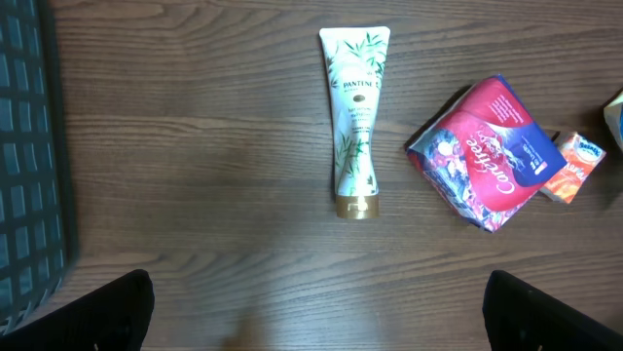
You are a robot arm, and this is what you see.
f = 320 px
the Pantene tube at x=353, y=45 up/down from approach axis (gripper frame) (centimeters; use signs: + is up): 4.9
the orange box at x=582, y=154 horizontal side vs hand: right
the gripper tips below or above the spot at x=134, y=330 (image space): above
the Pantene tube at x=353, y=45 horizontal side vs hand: right
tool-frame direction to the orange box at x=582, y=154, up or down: down
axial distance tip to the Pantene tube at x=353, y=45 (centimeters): 30.1
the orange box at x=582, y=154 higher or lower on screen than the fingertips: higher
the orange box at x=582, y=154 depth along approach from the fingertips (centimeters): 27.0
